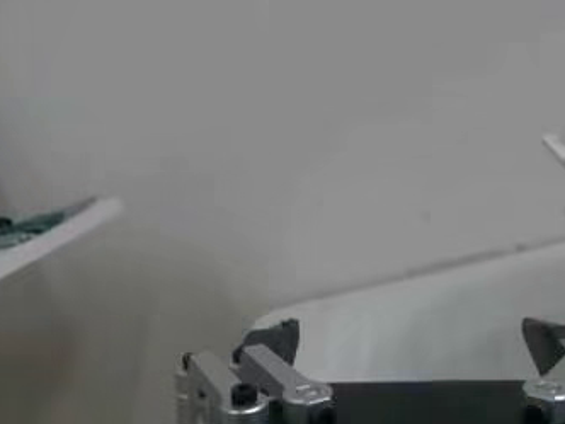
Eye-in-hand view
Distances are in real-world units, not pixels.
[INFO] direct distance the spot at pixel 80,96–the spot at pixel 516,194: 569 mm
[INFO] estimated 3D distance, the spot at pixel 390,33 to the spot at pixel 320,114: 130 mm
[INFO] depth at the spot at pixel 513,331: 503 mm
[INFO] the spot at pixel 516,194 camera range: 656 mm
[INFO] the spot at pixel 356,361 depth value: 553 mm
